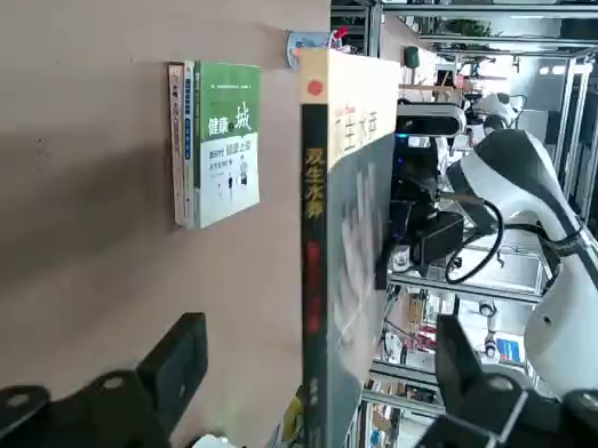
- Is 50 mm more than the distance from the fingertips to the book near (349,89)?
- nope
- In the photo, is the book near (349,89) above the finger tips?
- yep
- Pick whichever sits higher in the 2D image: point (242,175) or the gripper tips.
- point (242,175)
